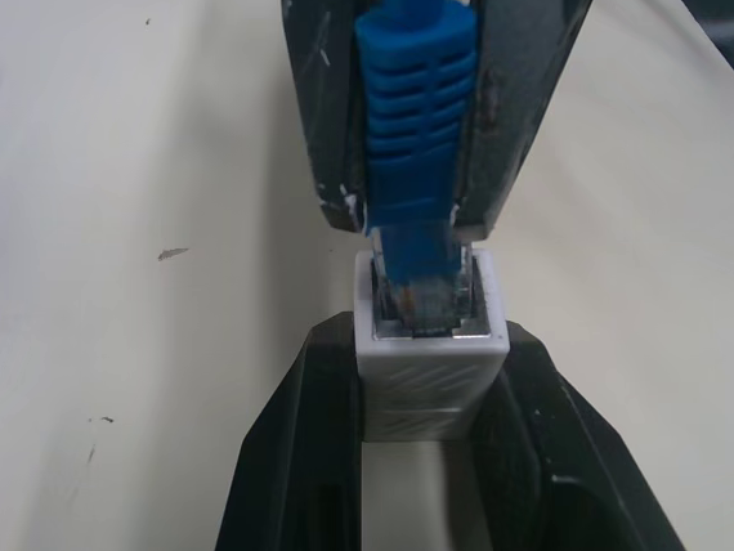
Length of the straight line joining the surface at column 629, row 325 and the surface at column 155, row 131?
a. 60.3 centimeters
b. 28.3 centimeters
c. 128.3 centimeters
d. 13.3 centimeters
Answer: d. 13.3 centimeters
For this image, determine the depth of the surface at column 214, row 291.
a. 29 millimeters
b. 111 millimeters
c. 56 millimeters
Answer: b. 111 millimeters
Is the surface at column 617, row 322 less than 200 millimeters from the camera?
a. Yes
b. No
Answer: a. Yes
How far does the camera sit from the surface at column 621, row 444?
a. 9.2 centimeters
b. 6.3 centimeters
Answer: b. 6.3 centimeters
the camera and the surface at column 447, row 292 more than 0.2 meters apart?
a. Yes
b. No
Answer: b. No
